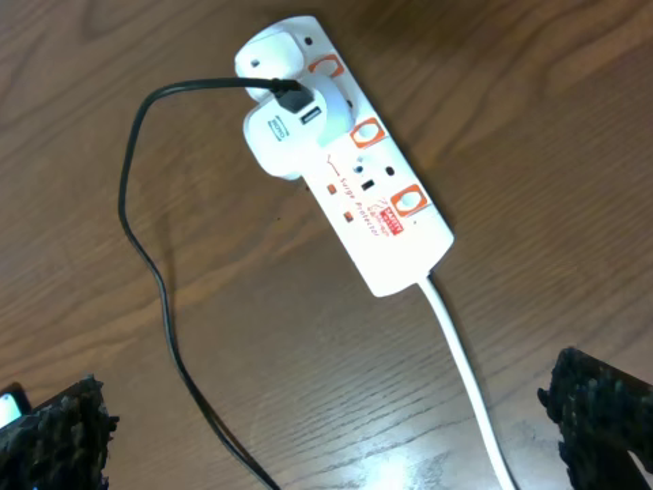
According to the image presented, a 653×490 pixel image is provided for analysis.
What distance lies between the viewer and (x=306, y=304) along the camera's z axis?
33.5 cm

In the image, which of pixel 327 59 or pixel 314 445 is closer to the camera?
pixel 327 59

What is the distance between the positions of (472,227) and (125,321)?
291 mm

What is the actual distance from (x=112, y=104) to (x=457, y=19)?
0.937 ft

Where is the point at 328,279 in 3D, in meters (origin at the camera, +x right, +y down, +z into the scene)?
(0.001, 0.026, 0.331)

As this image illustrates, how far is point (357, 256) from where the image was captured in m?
0.303

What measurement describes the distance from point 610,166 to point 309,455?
11.47 inches

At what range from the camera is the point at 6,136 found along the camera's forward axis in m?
0.400

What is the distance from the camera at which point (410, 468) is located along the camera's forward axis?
319 millimetres

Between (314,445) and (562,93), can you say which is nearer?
(562,93)

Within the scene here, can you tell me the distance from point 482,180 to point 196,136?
0.222 metres

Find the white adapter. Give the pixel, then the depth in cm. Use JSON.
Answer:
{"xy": [276, 136], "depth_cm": 27.8}

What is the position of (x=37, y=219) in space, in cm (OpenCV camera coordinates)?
(-26.5, -2.3, 39.2)

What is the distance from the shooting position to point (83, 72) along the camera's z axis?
379mm

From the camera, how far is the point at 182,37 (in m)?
0.355

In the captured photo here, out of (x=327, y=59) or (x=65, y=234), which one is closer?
(x=327, y=59)

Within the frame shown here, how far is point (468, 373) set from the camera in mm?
305

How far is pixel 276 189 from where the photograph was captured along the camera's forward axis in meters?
0.339
